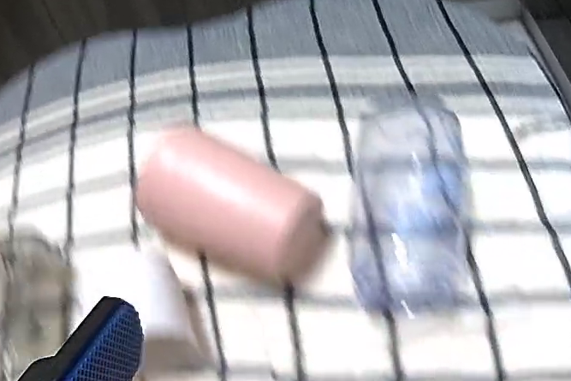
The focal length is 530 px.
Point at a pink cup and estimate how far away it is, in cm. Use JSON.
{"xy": [216, 201], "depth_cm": 30.3}
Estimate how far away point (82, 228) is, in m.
0.370
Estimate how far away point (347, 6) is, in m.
0.498
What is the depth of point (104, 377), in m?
0.089
